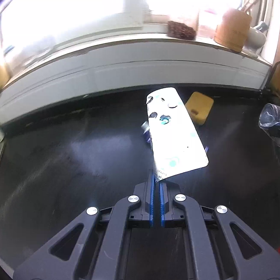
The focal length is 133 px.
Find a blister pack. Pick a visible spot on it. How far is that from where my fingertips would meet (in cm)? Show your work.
Where the fingertips would meet: at (154, 174), depth ≈ 13.1 cm
Blister pack: at (173, 131), depth ≈ 12.1 cm
Ahead = object depth − fingertip depth = 12.1 − 13.1 = -1.0 cm
Right of the fingertips ≈ 1.8 cm
Down from the fingertips ≈ -4.3 cm
Straight-line distance = √(ahead² + right² + down²) = √((-1.0)² + 1.8² + (-4.3)²) = 4.8 cm
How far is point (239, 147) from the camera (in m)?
0.289
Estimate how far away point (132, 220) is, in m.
0.067
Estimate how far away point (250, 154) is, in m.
0.276
